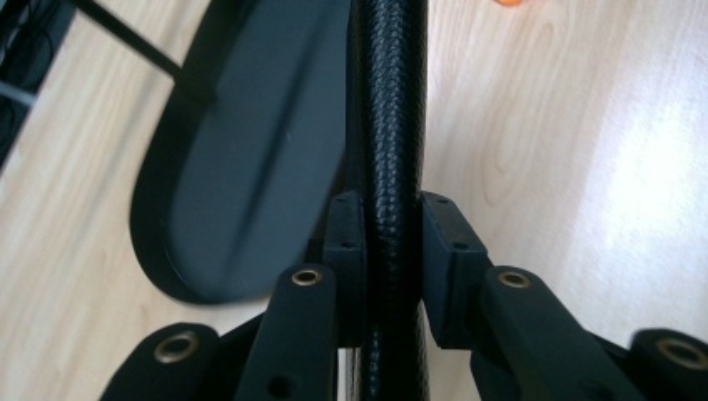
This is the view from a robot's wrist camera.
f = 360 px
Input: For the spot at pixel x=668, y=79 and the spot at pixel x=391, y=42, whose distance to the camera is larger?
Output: the spot at pixel x=668, y=79
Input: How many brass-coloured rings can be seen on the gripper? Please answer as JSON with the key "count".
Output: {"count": 4}
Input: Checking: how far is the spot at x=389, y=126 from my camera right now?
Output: 3.8 inches
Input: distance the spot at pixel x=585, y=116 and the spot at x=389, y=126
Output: 7.0 inches
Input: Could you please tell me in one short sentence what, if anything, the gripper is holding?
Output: The gripper is holding a black item with a woven-looking texture.
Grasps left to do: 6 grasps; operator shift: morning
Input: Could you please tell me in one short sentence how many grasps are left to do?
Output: There are 6 grasps left to do.
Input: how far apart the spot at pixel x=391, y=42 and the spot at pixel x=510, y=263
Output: 6.3 inches
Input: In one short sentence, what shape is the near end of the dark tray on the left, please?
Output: The near end of the dark tray is rounded.
